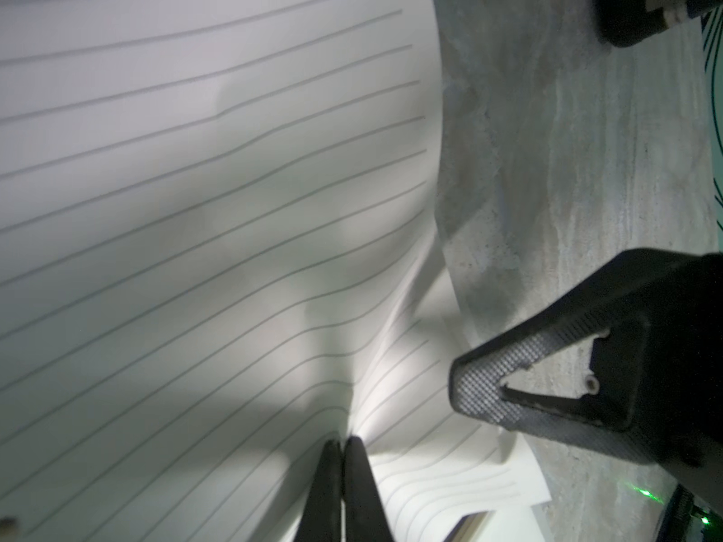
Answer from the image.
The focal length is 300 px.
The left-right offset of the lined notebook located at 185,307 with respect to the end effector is 4 centimetres to the left.
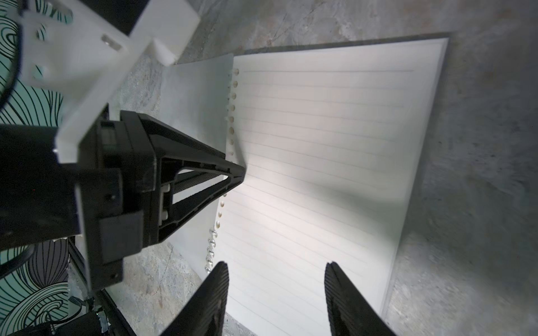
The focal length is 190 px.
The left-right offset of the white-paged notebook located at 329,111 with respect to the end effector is 4 centimetres to the right.
